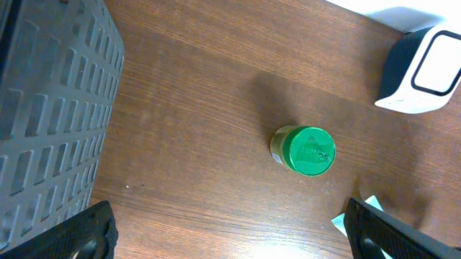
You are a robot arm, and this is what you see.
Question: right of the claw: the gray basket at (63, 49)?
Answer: No.

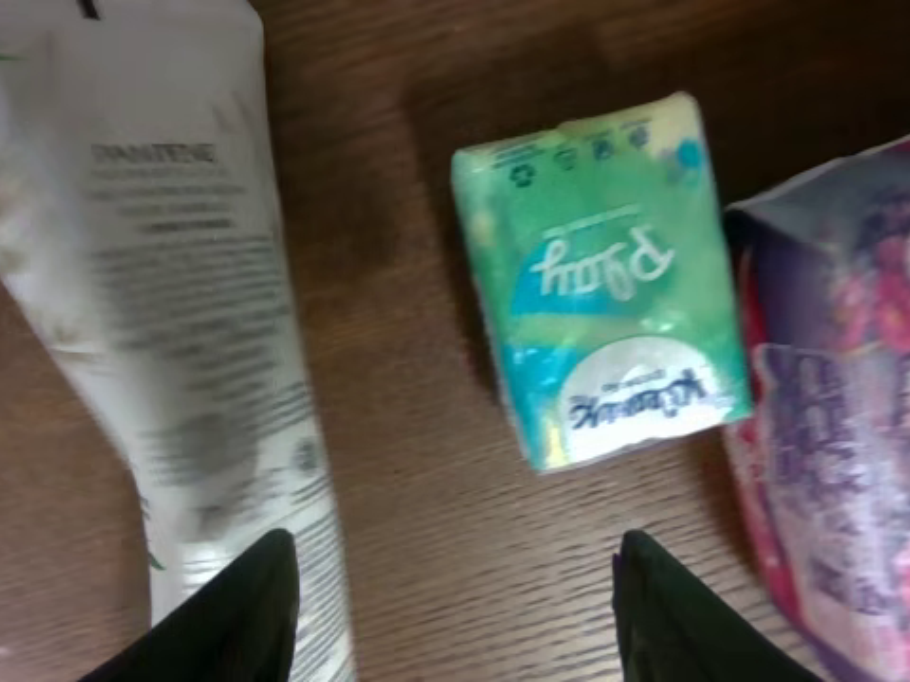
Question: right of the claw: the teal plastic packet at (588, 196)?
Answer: Yes.

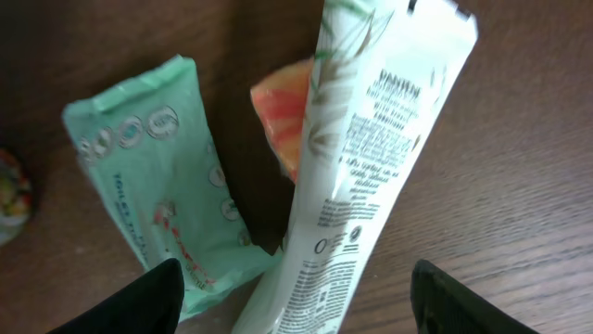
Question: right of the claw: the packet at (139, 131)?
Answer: No.

